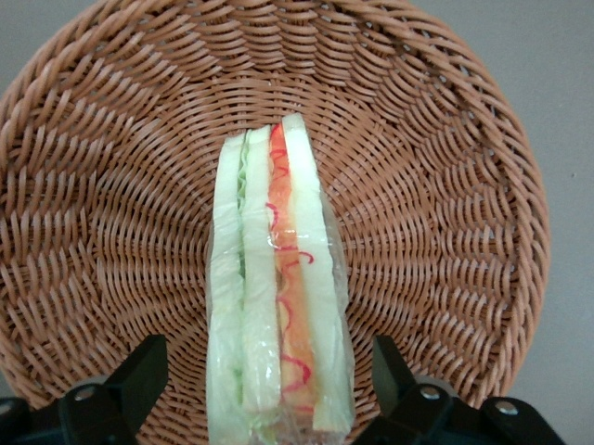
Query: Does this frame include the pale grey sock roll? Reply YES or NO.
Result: NO
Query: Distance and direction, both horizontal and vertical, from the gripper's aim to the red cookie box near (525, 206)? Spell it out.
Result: no red cookie box in this image
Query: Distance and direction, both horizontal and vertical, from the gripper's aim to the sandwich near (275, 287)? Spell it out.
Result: right zero centimetres and up four centimetres
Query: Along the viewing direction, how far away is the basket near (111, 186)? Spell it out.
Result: twenty-two centimetres
